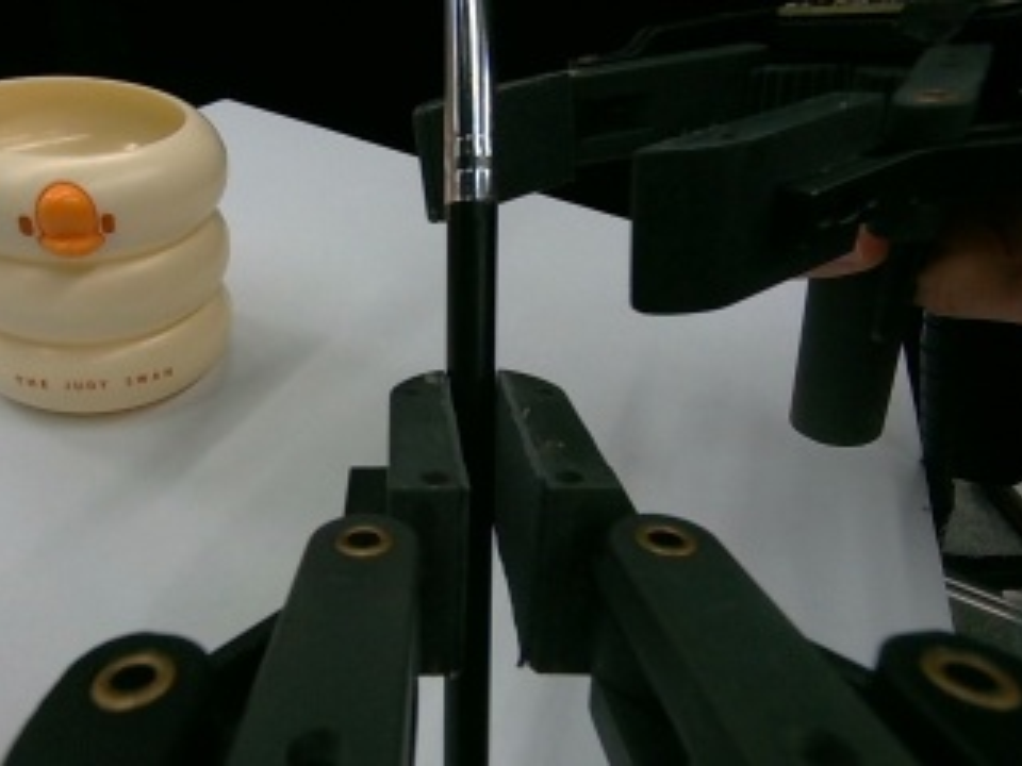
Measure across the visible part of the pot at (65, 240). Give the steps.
True size ≈ 12.7 cm
Edges: (59, 77), (71, 409)
Apparent size = sqrt((71 - 59)^2 + (409 - 77)^2) = 332 px
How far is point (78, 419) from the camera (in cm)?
26.1
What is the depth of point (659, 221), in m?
0.09
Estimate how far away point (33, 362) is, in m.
0.24
